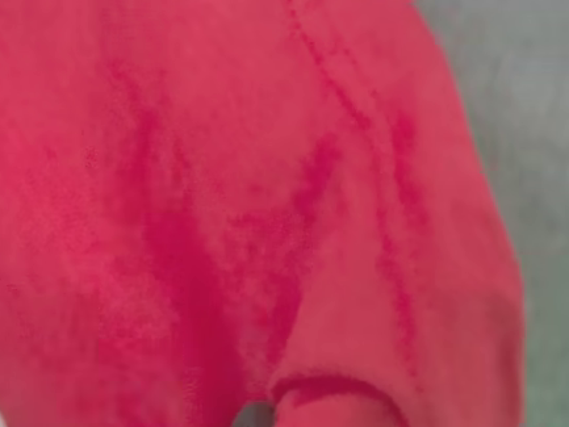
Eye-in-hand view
Query: what depth is the spot at pixel [242, 159] at
[A] 6.6 cm
[B] 11.7 cm
Result: B
Query: So how far away from us is the spot at pixel [567, 151] in this picture?
[A] 3.2 cm
[B] 6.3 cm
[C] 12.4 cm
[D] 24.5 cm
Result: C
Query: Q: distance between the spot at pixel [296, 93] and the spot at pixel [93, 234]?
[A] 8.4 cm
[B] 4.4 cm
[C] 2.3 cm
Result: B
Query: Let me know the depth of the spot at pixel [93, 234].
[A] 19.2 cm
[B] 11.7 cm
[C] 51.7 cm
[D] 31.5 cm
Result: B
Query: Estimate how far from the lens the spot at pixel [296, 93] is.
[A] 11.8 cm
[B] 75.1 cm
[C] 21.9 cm
[D] 40.5 cm
Result: A
